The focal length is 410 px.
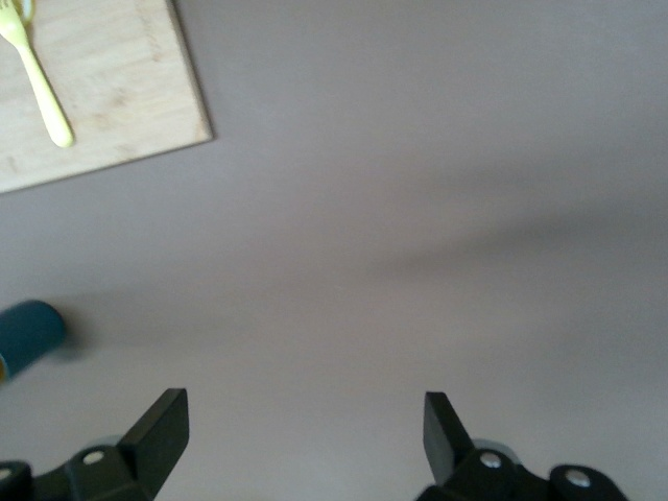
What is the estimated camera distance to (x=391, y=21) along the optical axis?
41.1 cm

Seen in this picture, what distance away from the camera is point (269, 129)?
1.481ft

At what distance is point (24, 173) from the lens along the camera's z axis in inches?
18.66

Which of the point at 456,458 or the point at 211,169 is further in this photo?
the point at 211,169

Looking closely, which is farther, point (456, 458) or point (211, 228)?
point (211, 228)

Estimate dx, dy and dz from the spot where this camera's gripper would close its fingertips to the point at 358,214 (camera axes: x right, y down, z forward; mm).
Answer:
(36, -104, 309)

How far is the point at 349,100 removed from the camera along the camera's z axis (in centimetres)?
43.6

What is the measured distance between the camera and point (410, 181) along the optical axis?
45.7cm

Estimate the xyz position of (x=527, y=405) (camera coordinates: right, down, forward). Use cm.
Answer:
(25.3, 20.4, 53.2)

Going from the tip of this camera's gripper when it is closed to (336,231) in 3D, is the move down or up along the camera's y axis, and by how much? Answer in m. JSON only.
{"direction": "up", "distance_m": 0.085}

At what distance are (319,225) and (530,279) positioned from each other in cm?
26.0

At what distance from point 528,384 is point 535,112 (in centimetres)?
33.8

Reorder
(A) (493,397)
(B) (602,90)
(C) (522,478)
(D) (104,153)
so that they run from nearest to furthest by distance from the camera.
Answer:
1. (C) (522,478)
2. (B) (602,90)
3. (D) (104,153)
4. (A) (493,397)

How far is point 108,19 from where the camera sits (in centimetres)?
41.4

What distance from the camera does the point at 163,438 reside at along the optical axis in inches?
5.04

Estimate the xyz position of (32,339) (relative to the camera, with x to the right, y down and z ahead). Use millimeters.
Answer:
(-370, 107, 488)

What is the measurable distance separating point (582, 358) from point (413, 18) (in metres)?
0.451

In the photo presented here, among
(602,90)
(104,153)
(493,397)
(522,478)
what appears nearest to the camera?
(522,478)

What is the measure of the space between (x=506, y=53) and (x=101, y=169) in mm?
472

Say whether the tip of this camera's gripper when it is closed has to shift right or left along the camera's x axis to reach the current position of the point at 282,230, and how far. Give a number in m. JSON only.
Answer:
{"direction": "left", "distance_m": 0.054}

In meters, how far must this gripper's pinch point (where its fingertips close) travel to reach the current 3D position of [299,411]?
0.429

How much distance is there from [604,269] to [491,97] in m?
0.243

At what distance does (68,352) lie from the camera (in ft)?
1.819

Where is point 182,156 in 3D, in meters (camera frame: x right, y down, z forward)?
(-0.179, -0.111, 0.466)

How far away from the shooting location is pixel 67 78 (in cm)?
43.6

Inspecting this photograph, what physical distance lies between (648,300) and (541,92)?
0.281m
